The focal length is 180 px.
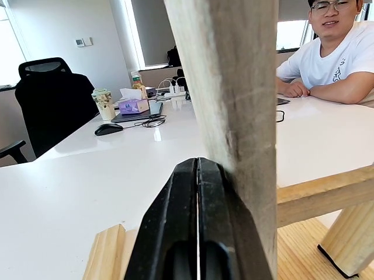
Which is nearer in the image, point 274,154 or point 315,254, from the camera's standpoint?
point 274,154

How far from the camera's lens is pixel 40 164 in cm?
49.6

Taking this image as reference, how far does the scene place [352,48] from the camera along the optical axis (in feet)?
2.328

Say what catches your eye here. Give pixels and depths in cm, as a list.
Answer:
- mouse [108, 128]: 68.6 cm
- loose leg [105, 256]: 20.9 cm

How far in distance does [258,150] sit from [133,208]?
0.915 feet

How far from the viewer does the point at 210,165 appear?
0.264 ft

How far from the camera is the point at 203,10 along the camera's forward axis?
55 millimetres

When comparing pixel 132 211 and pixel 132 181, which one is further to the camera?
pixel 132 181

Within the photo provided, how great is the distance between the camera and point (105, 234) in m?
0.239

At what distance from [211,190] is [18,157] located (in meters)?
1.286

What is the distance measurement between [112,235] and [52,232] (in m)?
0.117

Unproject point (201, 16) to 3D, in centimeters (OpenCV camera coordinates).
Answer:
(0.3, -4.3, 5.6)

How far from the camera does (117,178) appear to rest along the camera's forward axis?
389mm

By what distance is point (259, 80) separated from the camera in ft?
0.216

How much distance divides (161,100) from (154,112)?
36.3cm

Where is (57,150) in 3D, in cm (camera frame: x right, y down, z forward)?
(-44.5, -0.6, 58.3)

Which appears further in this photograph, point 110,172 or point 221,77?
point 110,172

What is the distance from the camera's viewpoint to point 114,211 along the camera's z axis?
30.0 cm
